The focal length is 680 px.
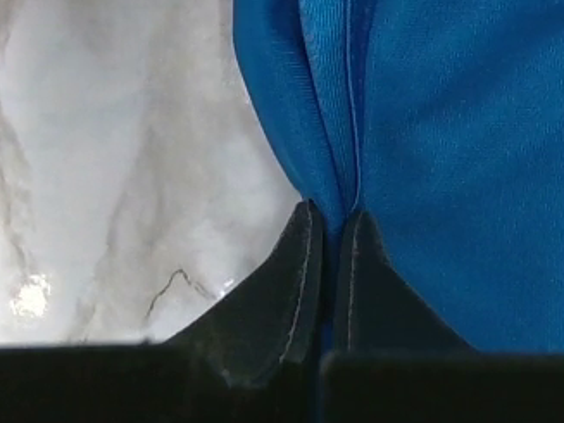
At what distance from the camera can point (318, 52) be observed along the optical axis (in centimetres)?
13.3

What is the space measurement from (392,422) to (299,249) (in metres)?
0.084

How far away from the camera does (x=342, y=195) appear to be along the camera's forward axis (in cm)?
14.0

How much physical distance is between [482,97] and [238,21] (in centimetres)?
5.3

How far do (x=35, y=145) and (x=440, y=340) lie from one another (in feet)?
0.372

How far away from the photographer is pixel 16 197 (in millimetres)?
164

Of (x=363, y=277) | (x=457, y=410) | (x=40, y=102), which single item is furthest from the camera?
(x=40, y=102)

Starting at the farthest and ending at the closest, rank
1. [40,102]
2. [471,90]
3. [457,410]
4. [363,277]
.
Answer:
[40,102], [471,90], [363,277], [457,410]

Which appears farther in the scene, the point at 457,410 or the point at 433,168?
the point at 433,168

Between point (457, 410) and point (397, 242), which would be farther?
point (397, 242)

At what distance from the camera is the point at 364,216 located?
0.135 m

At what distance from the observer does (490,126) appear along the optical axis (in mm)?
139

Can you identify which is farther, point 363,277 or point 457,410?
point 363,277

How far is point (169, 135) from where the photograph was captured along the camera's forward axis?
0.513 feet

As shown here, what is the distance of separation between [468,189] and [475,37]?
3.3 centimetres

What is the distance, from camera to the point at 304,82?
0.443 feet

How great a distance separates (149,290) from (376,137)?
0.066 m

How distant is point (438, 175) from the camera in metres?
0.142

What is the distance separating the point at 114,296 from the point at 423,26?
0.312 ft

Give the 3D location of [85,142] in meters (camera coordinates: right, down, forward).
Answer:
(-0.044, -0.016, 0.158)

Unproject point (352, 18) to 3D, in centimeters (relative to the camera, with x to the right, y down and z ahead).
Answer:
(1.4, -3.8, 13.1)

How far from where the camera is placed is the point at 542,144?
140 millimetres

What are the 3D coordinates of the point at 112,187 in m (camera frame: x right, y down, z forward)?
(-0.038, -0.006, 0.161)
